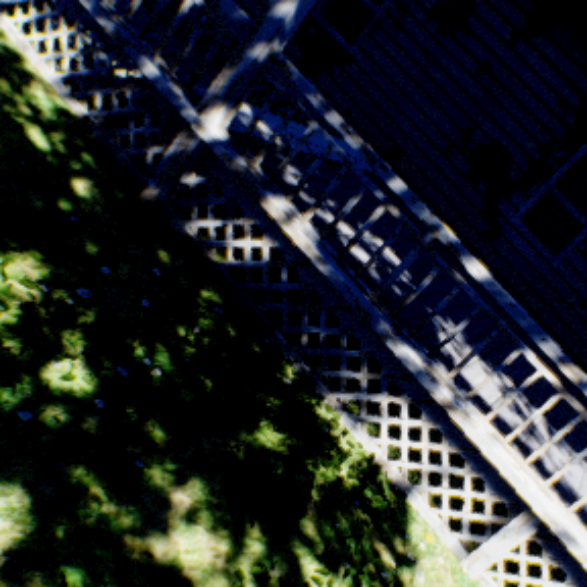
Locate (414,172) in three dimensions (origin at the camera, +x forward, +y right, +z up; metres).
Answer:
(11.03, 2.12, 2.02)

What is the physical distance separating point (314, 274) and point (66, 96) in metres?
3.58

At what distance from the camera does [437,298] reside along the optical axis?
797 cm

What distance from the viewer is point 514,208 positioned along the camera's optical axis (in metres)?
10.2

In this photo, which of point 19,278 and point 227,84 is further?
point 227,84

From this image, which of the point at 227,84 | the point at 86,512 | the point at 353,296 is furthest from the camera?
the point at 227,84

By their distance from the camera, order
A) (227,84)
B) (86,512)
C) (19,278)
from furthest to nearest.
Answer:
1. (227,84)
2. (19,278)
3. (86,512)

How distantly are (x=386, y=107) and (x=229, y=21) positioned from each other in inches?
142

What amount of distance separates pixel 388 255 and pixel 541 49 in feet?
15.1

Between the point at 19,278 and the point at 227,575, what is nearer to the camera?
the point at 227,575

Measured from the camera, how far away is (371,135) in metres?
11.4

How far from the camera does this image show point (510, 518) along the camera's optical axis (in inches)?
221

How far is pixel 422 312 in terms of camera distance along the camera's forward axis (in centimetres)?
722

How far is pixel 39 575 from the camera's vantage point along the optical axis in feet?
11.6

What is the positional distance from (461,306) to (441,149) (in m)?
3.46

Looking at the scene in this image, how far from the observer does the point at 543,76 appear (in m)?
9.87

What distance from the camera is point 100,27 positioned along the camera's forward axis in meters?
7.68

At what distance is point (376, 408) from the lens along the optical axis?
7.09m

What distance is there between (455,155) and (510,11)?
2.28m

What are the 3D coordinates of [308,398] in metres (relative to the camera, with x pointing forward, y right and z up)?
(6.33, 0.19, -1.03)

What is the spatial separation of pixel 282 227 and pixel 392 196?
4.42m

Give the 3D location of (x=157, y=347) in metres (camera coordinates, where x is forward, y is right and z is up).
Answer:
(5.60, -1.05, -0.46)

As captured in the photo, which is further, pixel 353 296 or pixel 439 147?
pixel 439 147
